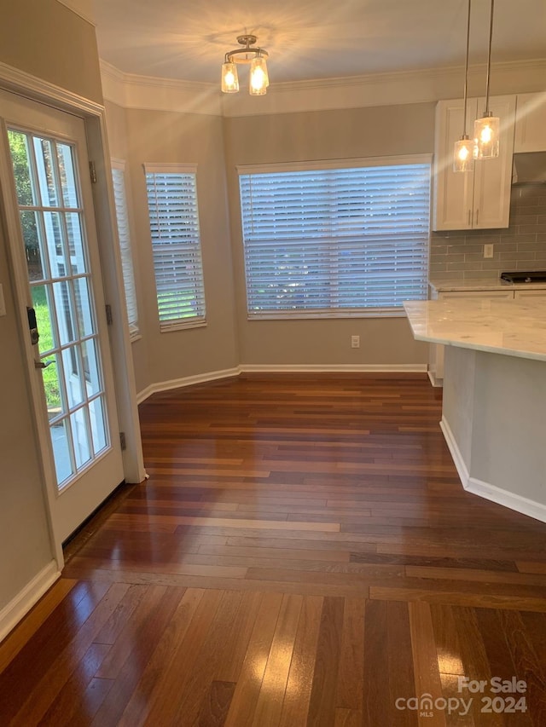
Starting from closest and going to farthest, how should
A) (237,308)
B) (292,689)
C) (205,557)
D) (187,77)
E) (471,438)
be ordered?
(292,689) < (205,557) < (471,438) < (187,77) < (237,308)

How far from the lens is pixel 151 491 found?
3141 millimetres

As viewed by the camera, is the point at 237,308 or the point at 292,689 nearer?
the point at 292,689

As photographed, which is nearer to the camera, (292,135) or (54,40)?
(54,40)

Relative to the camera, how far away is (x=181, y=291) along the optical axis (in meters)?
5.14

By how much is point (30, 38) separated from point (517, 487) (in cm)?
303

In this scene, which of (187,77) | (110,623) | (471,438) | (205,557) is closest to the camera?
(110,623)

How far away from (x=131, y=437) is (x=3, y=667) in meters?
1.44

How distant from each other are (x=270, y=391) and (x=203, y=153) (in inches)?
90.9

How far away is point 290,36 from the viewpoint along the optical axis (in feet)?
12.1

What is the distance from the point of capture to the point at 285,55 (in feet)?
13.5

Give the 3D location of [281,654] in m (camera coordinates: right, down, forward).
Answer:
(0.03, 1.02, 1.88)

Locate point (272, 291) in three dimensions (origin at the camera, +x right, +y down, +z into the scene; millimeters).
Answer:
(-4, -743, 5496)

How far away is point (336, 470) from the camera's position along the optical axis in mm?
3291

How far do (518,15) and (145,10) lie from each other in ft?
7.82

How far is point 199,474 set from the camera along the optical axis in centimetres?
335

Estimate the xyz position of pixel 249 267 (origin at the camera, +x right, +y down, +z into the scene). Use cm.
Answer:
(-24, -98, 547)

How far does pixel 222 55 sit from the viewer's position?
13.4 feet

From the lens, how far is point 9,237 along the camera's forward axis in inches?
82.6

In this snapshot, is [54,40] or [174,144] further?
[174,144]

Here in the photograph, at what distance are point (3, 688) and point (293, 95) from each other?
16.0 ft

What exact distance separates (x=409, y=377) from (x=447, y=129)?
2.25 metres

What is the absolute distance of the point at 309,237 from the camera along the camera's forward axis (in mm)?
5316
